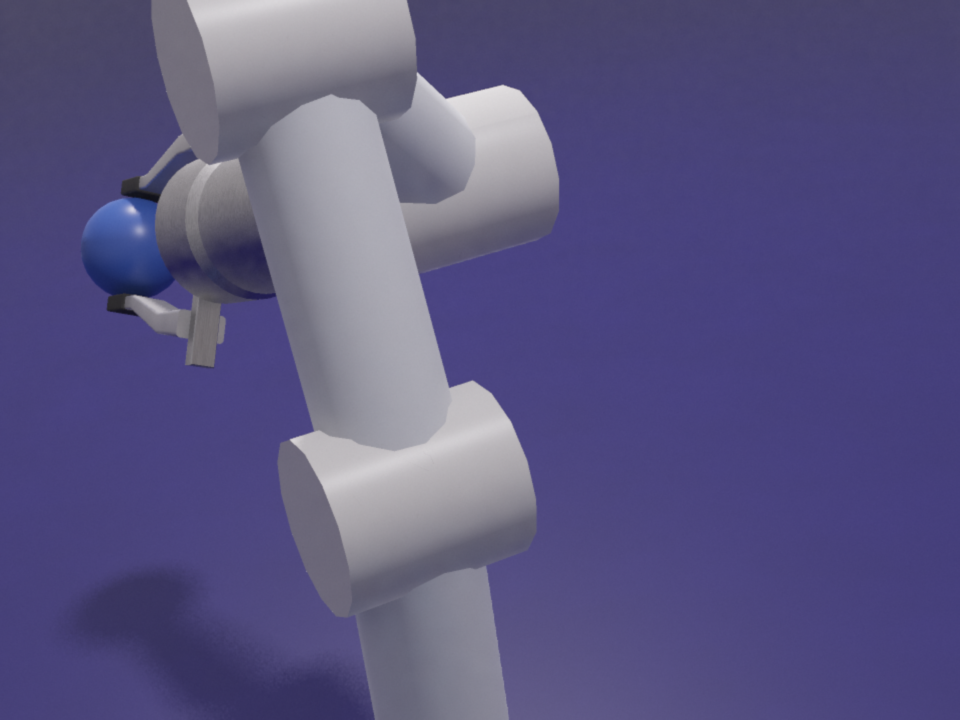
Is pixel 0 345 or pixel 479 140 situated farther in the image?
pixel 0 345

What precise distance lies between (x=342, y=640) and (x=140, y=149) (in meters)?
1.08

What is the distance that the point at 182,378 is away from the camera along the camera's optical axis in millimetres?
1045

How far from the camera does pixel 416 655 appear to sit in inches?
19.49

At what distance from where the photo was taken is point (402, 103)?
0.48 meters

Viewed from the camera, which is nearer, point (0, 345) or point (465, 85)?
point (0, 345)

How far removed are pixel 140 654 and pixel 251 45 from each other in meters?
0.38

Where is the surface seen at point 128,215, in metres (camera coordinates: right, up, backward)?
(-0.174, 0.072, -0.764)

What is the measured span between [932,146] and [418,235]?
881mm

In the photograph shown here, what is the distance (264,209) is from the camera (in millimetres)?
471

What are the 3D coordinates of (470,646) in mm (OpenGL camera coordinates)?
(-3, -93, -500)

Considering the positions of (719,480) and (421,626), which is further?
(719,480)

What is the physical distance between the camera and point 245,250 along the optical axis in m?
0.64

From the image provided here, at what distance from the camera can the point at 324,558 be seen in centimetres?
48.4

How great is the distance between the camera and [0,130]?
1.87m

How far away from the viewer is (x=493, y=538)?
1.589 feet

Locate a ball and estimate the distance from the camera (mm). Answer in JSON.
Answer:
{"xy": [125, 249], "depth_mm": 759}

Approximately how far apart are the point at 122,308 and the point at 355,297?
32.5cm
